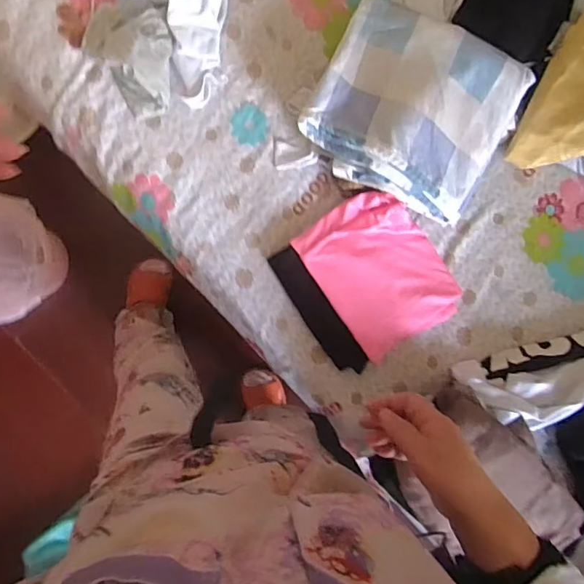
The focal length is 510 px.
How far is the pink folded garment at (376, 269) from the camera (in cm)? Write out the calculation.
Edges: (326, 213), (405, 340)
True span ≈ 25.0 cm
Apparent span = √((405 - 326)² + (340 - 213)²) = 150 px
Depth = focal length × true span / apparent span = 510 × 25.0 / 150 = 85.0 cm
